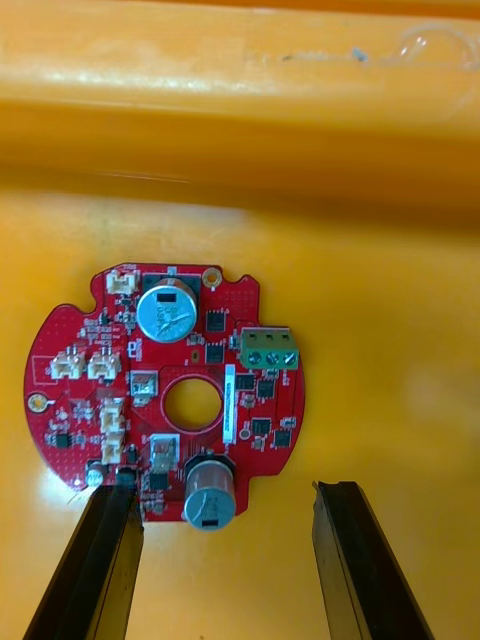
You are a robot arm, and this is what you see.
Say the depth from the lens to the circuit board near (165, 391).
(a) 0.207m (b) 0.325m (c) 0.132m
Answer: c
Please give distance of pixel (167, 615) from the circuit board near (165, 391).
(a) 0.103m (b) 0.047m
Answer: a
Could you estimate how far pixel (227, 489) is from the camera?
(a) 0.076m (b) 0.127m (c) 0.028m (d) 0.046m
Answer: b
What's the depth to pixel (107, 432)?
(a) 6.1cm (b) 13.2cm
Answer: b
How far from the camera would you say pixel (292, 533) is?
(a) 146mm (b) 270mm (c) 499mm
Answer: a
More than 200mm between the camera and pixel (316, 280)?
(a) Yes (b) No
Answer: b
